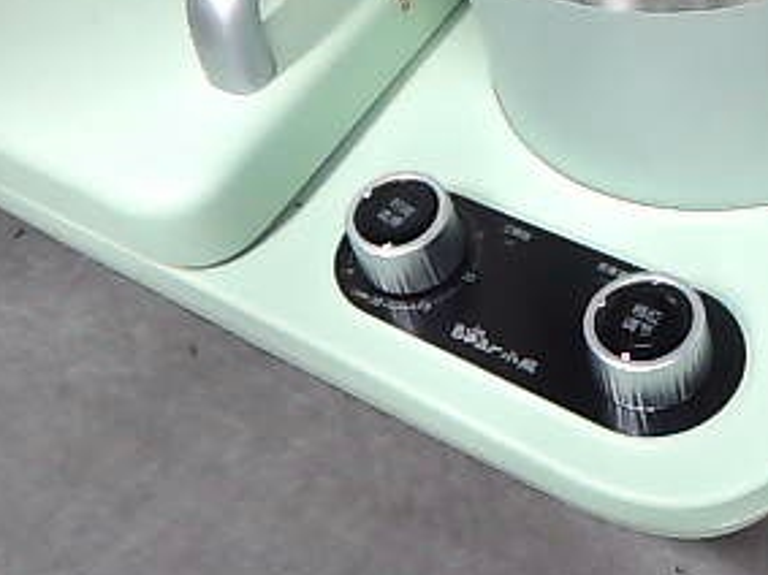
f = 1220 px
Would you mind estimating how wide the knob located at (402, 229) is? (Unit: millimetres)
32 mm.
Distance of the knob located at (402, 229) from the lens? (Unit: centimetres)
36.4 cm.
